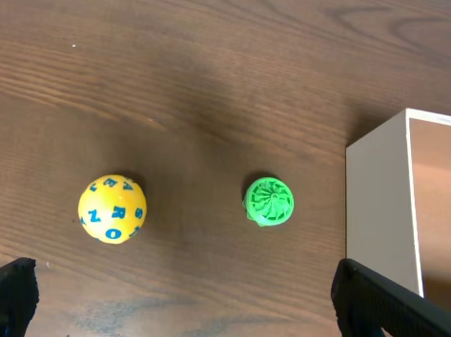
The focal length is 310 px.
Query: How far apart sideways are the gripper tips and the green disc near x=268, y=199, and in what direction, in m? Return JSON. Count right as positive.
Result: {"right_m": 0.092}
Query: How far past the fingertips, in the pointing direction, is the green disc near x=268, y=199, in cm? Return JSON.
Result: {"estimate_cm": 20.7}
